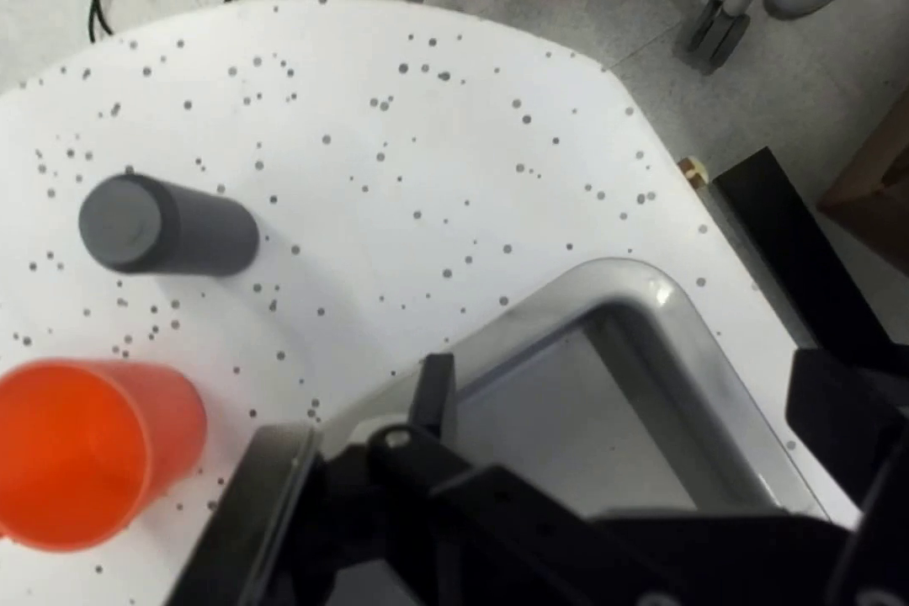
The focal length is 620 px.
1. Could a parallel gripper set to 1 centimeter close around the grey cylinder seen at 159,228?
no
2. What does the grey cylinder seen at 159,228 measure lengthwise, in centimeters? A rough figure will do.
5 centimeters
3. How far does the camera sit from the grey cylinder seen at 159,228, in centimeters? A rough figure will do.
17 centimeters
